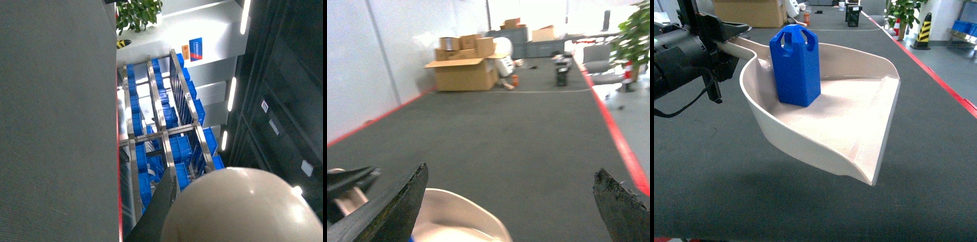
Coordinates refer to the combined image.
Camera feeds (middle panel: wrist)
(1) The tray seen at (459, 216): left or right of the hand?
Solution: left
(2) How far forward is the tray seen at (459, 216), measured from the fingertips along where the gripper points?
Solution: 4.3 inches
